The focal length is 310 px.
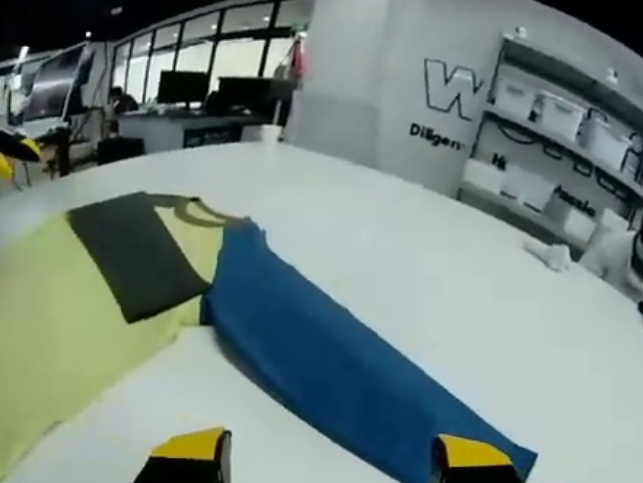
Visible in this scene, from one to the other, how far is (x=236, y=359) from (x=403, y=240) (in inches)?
14.42

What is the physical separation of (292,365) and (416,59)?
9.083ft

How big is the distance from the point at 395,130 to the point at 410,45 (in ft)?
2.70

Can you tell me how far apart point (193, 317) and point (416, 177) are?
101.14 inches

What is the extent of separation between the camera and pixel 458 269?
455 mm

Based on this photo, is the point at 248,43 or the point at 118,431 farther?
the point at 248,43

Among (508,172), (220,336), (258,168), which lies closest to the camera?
(220,336)

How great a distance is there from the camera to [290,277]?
330 mm

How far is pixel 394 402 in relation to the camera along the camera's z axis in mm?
204

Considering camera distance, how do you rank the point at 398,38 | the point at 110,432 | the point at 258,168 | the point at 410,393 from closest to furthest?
1. the point at 110,432
2. the point at 410,393
3. the point at 258,168
4. the point at 398,38

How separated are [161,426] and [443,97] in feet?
8.98

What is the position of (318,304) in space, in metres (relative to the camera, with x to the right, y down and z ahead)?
(-0.003, 0.061, 0.297)

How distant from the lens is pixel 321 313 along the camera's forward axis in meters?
0.28

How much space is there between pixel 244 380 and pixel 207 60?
193.97 inches

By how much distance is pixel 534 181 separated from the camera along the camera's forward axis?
1775mm

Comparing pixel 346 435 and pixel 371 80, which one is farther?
pixel 371 80

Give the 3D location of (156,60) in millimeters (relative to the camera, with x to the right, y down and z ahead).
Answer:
(-2904, -3426, 4314)

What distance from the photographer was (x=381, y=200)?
2.312 ft

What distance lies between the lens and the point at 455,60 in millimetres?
2100

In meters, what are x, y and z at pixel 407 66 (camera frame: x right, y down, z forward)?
(0.718, -1.550, 2.302)

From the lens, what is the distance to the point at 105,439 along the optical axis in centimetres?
12.8

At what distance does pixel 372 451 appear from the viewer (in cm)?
16.3

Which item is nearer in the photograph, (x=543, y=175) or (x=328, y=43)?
(x=543, y=175)
